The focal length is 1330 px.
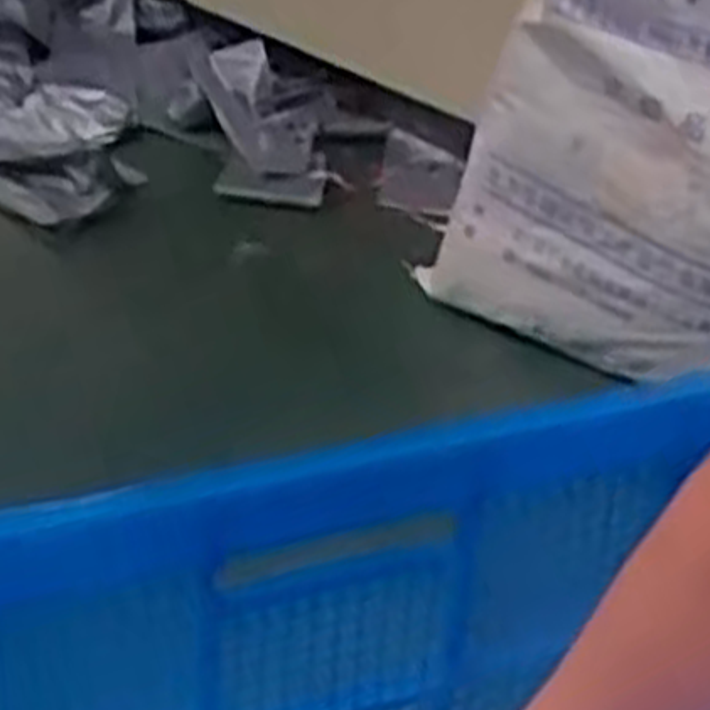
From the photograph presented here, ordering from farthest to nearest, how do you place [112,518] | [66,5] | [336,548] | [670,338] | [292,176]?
[66,5], [292,176], [670,338], [336,548], [112,518]

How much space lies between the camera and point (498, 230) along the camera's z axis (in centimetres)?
166.4

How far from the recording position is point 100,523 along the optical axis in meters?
0.65

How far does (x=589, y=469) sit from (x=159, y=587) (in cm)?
24.8

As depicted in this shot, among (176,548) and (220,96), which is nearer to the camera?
(176,548)

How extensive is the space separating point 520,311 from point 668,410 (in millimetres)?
943

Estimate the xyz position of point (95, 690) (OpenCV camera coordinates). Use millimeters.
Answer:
(-135, 174, 716)

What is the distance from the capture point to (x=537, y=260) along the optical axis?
5.364 ft

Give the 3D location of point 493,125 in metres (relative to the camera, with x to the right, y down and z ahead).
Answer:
(0.168, -0.278, 1.593)

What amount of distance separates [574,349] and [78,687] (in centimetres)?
110.3

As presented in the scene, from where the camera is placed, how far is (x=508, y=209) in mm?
1645

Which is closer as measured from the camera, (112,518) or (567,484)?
(112,518)

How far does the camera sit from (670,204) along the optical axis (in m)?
1.49

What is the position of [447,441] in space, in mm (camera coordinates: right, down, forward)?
(49, 45, 709)

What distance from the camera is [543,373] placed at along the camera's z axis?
1.78 metres

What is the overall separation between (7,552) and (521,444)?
10.74 inches

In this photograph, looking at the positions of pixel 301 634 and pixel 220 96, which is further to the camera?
pixel 220 96

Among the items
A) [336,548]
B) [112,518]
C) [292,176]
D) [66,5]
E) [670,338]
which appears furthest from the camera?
[66,5]

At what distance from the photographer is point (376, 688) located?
0.80 m

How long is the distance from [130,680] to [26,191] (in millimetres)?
1271

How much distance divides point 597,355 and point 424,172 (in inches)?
18.38

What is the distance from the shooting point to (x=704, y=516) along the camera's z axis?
0.51 metres

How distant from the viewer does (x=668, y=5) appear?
4.458 ft
